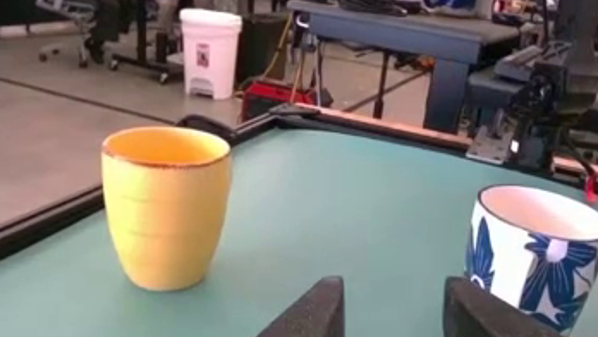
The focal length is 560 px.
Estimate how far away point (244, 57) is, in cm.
371.8
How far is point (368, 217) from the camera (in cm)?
56.7
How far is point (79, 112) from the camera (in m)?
3.209
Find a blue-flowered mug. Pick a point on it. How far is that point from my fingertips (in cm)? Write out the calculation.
Where the fingertips would meet: at (396, 300), depth ≈ 11.0 cm
Blue-flowered mug: at (538, 253), depth ≈ 31.1 cm
Forward = object depth - fingertip depth = 31.1 - 11.0 = 20.1 cm
Right of the fingertips ≈ 9.8 cm
Down from the fingertips ≈ 0.9 cm
Total distance = √(forward² + right² + down²) = √(20.1² + 9.8² + 0.9²) = 22.4 cm
